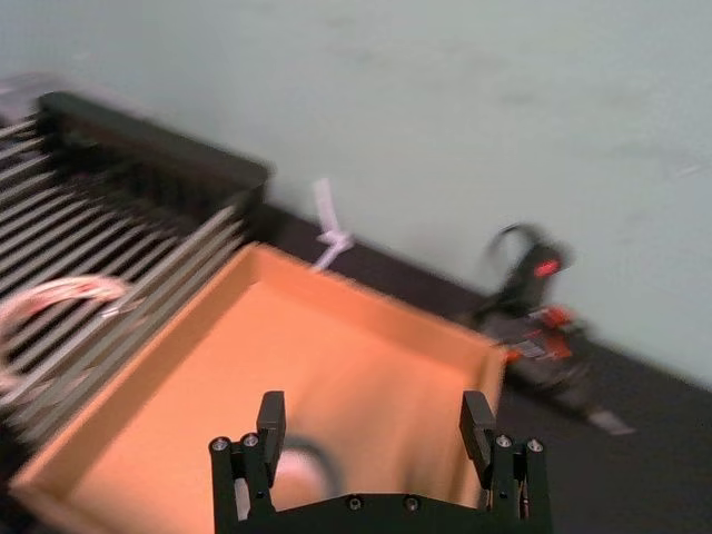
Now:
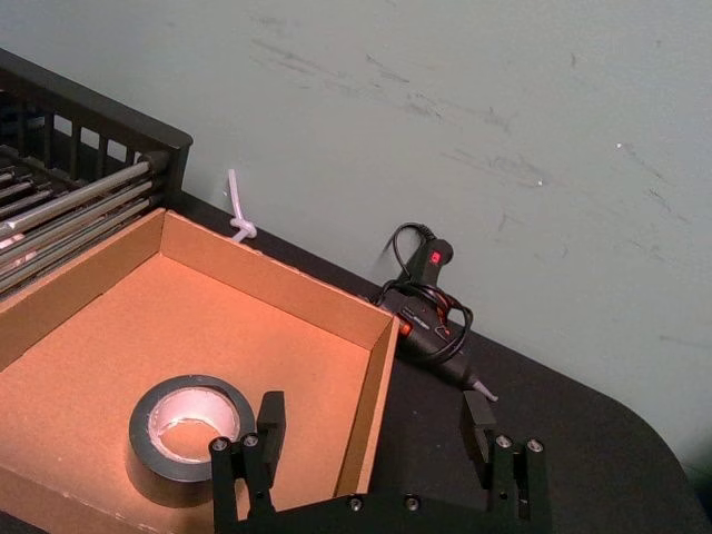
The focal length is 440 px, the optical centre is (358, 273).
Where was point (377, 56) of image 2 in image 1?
[461, 43]
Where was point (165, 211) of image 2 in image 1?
[252, 250]
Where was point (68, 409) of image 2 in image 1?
[178, 463]
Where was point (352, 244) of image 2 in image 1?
[451, 249]
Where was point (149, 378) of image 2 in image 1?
[247, 427]
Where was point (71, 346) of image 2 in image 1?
[180, 396]
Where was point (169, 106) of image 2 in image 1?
[255, 126]
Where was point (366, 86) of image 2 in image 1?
[451, 79]
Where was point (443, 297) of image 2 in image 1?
[555, 316]
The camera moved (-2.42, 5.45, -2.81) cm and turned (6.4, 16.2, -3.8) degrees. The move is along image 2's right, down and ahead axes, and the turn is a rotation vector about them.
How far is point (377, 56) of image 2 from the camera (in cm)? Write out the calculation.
Match in image 1: (461, 43)
Lens distortion: small
Corrected for the turn = (461, 43) rotated by (-6.4, -16.2, 3.8) degrees = (345, 111)
Shift in y = 111 - 56 = 55 px
Pixels from centre = 111 - 273 = -162 px
Depth = (focal length · move down - pixels from centre · move ahead) / shift = (440 · 5.45 - (-162) · (-2.81)) / 55 = (2398 - 455.22) / 55 = 1942.78 / 55 = 35.3 cm
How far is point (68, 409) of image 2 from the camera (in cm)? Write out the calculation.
Match in image 1: (178, 463)
Lens distortion: small
Corrected for the turn = (178, 463) rotated by (-6.4, -16.2, 3.8) degrees = (-29, 549)
Shift in y = 549 - 409 = 140 px
Pixels from centre = 549 - 273 = 276 px
Depth = (focal length · move down - pixels from centre · move ahead) / shift = (440 · 5.45 - 276 · (-2.81)) / 140 = (2398 - (-775.56)) / 140 = 3173.56 / 140 = 22.7 cm
